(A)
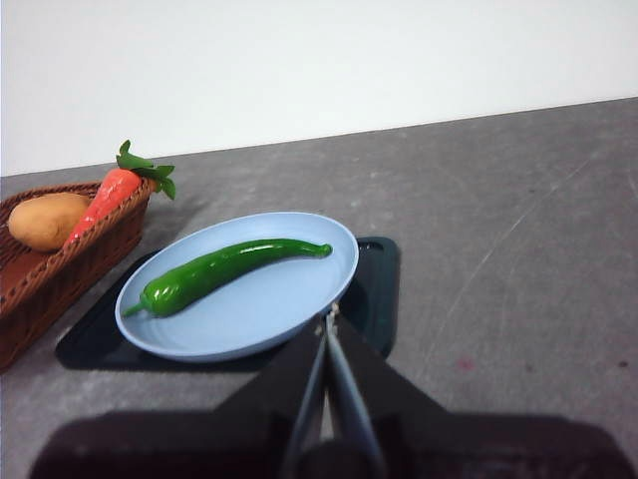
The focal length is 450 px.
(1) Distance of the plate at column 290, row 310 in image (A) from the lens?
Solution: The range from the camera to the plate at column 290, row 310 in image (A) is 351 mm.
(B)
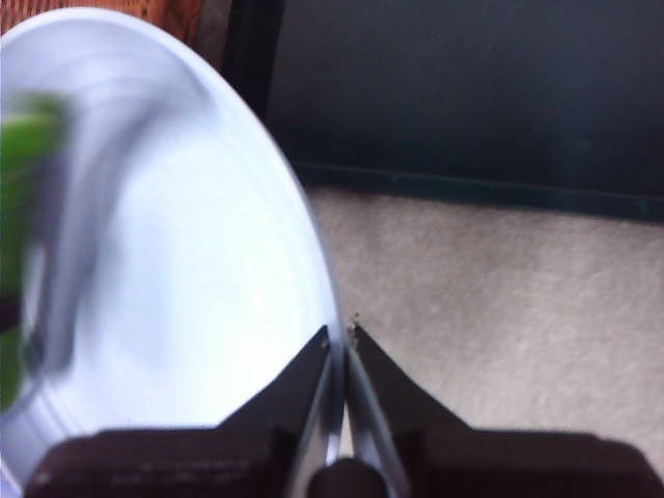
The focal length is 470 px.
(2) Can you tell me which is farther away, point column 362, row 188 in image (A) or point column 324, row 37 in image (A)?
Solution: Between point column 324, row 37 in image (A) and point column 362, row 188 in image (A), the one that lies farther from the camera is point column 324, row 37 in image (A).
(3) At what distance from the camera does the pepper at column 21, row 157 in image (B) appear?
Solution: The photo places the pepper at column 21, row 157 in image (B) at a depth of 173 mm.
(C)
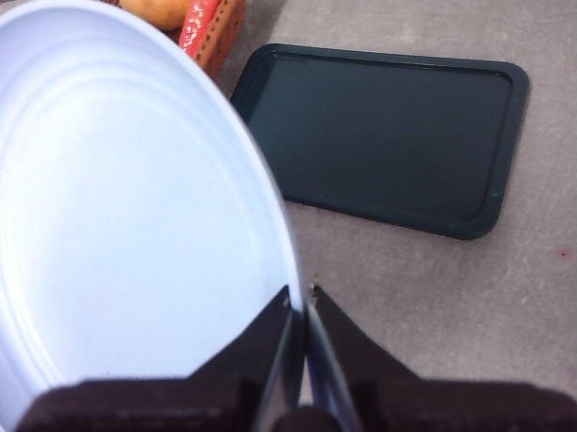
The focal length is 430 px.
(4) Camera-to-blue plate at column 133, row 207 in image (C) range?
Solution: Relative to the camera, the blue plate at column 133, row 207 in image (C) sits at a depth of 171 mm.
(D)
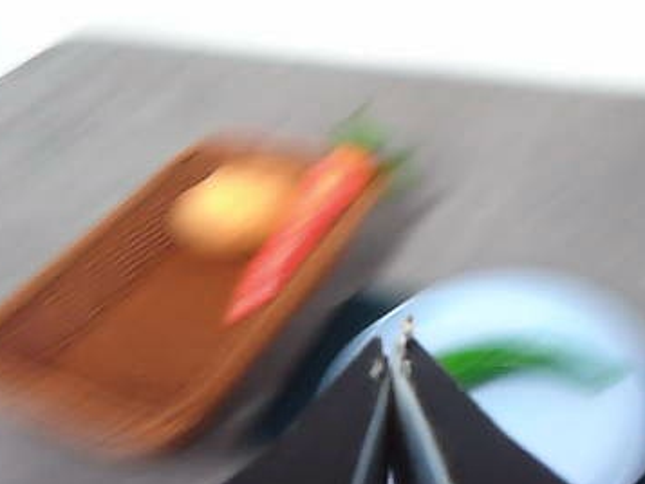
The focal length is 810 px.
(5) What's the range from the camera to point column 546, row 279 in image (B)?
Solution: The scene depth at point column 546, row 279 in image (B) is 213 mm.
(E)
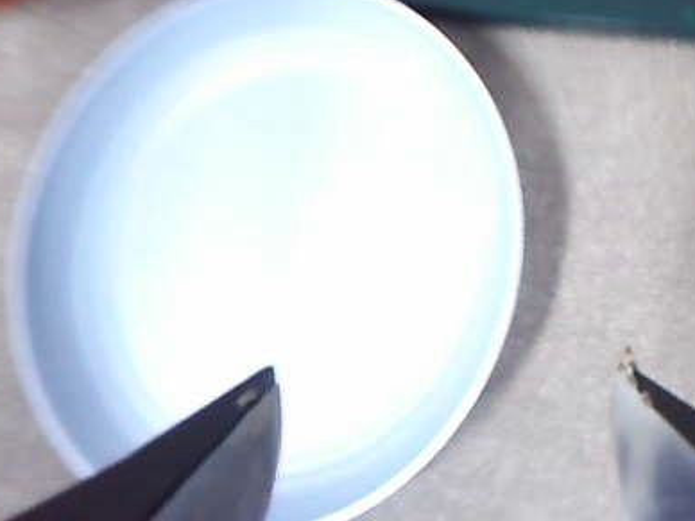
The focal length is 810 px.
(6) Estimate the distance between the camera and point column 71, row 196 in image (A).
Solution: Point column 71, row 196 in image (A) is at a depth of 494 mm.
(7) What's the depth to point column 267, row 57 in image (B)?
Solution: The camera is separated from point column 267, row 57 in image (B) by 288 mm.
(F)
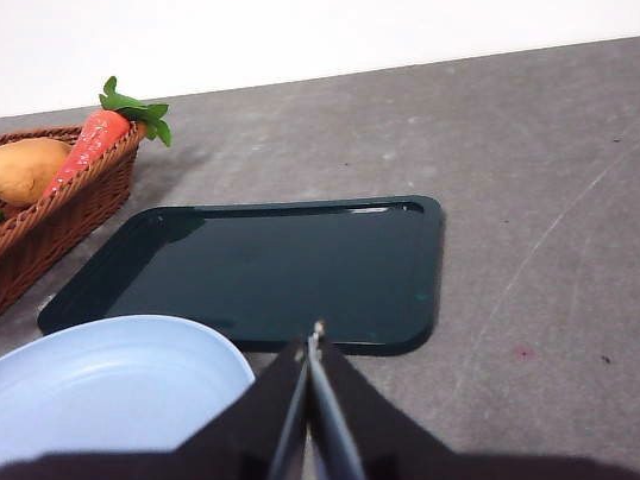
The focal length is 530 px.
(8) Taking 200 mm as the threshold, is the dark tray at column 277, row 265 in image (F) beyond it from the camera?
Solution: Yep.
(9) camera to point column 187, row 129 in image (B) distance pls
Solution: Point column 187, row 129 in image (B) has a depth from the camera of 155 mm.
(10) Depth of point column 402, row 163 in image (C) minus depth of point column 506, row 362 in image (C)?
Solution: Seen from the camera, point column 402, row 163 in image (C) lies further off than point column 506, row 362 in image (C) by about 72 mm.
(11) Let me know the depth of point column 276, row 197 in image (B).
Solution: The z-distance from the camera to point column 276, row 197 in image (B) is 144 mm.
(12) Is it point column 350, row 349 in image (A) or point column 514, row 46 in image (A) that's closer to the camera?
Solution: Looking at point column 350, row 349 in image (A) and point column 514, row 46 in image (A), the camera sits closer to point column 350, row 349 in image (A).
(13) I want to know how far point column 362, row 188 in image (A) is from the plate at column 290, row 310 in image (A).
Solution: The Euclidean distance from point column 362, row 188 in image (A) to the plate at column 290, row 310 in image (A) measures 235 mm.
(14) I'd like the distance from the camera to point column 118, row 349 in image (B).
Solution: The distance from the camera to point column 118, row 349 in image (B) comes out to 189 mm.
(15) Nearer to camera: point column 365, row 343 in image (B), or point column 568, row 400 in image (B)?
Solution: Between point column 365, row 343 in image (B) and point column 568, row 400 in image (B), the one that comes first in depth is point column 365, row 343 in image (B).
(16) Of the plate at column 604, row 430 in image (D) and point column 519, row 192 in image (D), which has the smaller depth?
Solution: Comparing the plate at column 604, row 430 in image (D) and point column 519, row 192 in image (D), the smaller distance from the camera belongs to the plate at column 604, row 430 in image (D).
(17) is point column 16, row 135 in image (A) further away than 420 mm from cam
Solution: Yep.
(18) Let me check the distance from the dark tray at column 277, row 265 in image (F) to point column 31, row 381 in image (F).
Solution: The segment joining the dark tray at column 277, row 265 in image (F) and point column 31, row 381 in image (F) has a length of 166 mm.
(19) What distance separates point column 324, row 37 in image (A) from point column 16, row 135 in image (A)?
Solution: The real-world distance between point column 324, row 37 in image (A) and point column 16, row 135 in image (A) is approximately 582 mm.
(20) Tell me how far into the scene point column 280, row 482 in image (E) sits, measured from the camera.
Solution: The z-distance from the camera to point column 280, row 482 in image (E) is 299 mm.
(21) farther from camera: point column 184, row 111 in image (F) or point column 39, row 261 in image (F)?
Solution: Between point column 39, row 261 in image (F) and point column 184, row 111 in image (F), the one that lies farther from the camera is point column 184, row 111 in image (F).
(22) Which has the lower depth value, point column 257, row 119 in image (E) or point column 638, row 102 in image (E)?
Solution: Comparing how far point column 257, row 119 in image (E) and point column 638, row 102 in image (E) are from the camera, the nearer is point column 638, row 102 in image (E).
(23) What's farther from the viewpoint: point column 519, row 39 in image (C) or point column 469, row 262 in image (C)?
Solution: Of point column 519, row 39 in image (C) and point column 469, row 262 in image (C), the more remote from the camera is point column 519, row 39 in image (C).
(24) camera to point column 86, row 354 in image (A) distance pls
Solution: The camera is separated from point column 86, row 354 in image (A) by 351 mm.
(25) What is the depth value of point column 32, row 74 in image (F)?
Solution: Point column 32, row 74 in image (F) lies at roughly 800 mm from the camera.
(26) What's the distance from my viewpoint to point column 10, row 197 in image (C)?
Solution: The z-distance from the camera to point column 10, row 197 in image (C) is 194 mm.
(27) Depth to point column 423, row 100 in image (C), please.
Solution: The depth of point column 423, row 100 in image (C) is 377 mm.
